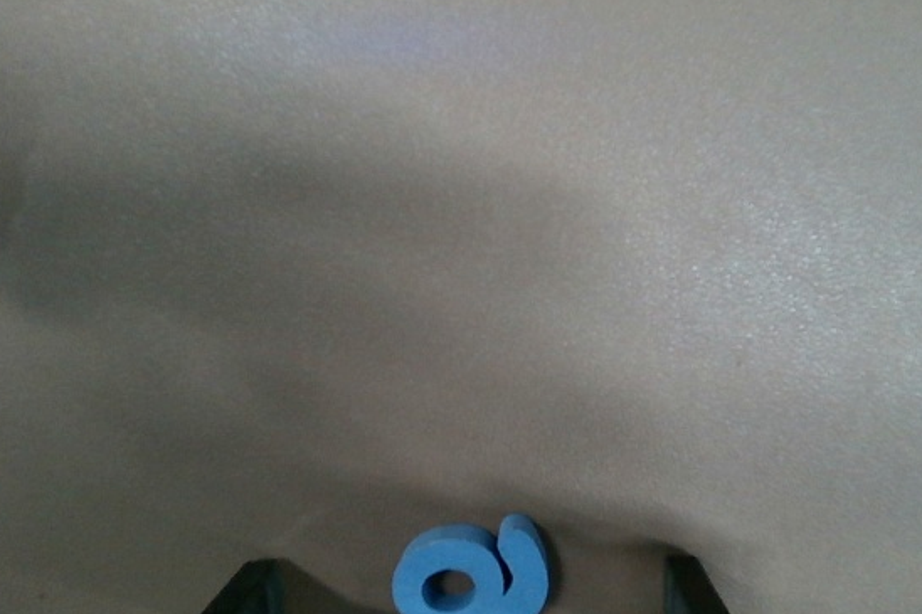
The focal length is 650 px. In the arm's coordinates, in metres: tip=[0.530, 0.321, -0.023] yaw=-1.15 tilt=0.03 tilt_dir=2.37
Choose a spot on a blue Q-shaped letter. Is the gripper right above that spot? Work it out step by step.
Blue Q-shaped letter: at (503, 601)
Spot straight below the gripper: (474, 567)
Error right in the image: about 0.009 m
Error up in the image: about 0.006 m, ignoring height (the point only appears below the landing spot because of the viewpoint)
Image right, in the arm's axes = (cos(yaw), sin(yaw)) = (cos(-1.15), sin(-1.15)) = (0.408, -0.913)
Image up, in the arm's axes = (-sin(yaw), cos(yaw)) = (0.913, 0.408)
Move = error right * image right + error up * image up = 0.009 * (0.408, -0.913) + 0.006 * (0.913, 0.408) = (0.009, -0.006) m
New position = tip + move = (0.530, 0.321) + (0.009, -0.006) = (0.539, 0.315) m
Distance to move = sqrt(0.009^2 + (-0.006)^2) = 0.011 m
Lined up (within 0.02 m)? 0.011 < 0.02, so yes
